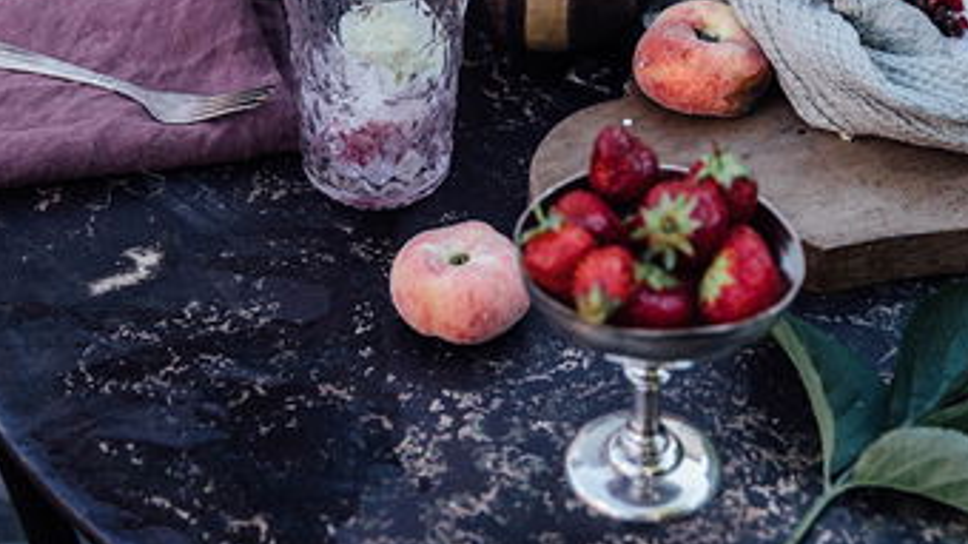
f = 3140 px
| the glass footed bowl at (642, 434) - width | 0.08 meters |
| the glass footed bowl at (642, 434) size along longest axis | 0.13 meters |
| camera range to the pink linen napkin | 1.36 meters |
